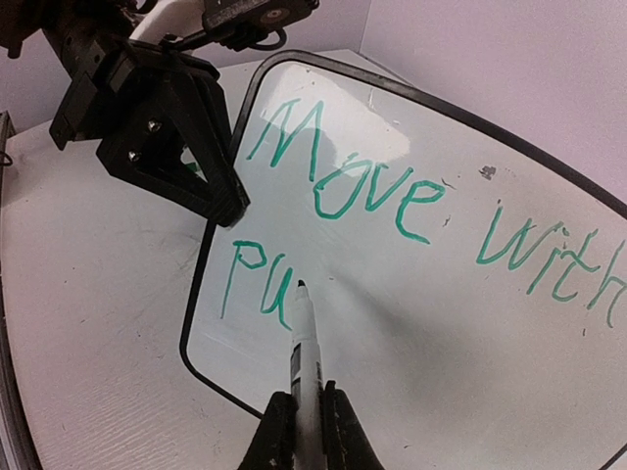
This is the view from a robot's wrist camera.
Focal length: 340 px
Any idea how far pixel (338, 422) is from pixel (61, 291)?
(a) 30 cm (b) 17 cm
=> (a) 30 cm
what depth is pixel (185, 438) at
(a) 20 cm (b) 11 cm
=> (a) 20 cm
Which is farther from the spot the photo was taken from, pixel (61, 291) or pixel (372, 231)?
(a) pixel (372, 231) (b) pixel (61, 291)
=> (b) pixel (61, 291)
Tell me how far into the scene pixel (338, 422) sits, measured from the camera.
(a) 2 cm (b) 4 cm (c) 14 cm (d) 7 cm
=> (d) 7 cm
Distance from camera: which is greater, pixel (169, 177) or pixel (83, 255)?
(a) pixel (83, 255) (b) pixel (169, 177)
=> (a) pixel (83, 255)
How far is it from pixel (88, 227) over to pixel (185, 438)?
(a) 37 cm (b) 23 cm
=> (b) 23 cm
How much distance separates the camera from pixel (88, 227)?
(a) 116 cm (b) 30 cm (c) 229 cm (d) 59 cm
=> (b) 30 cm
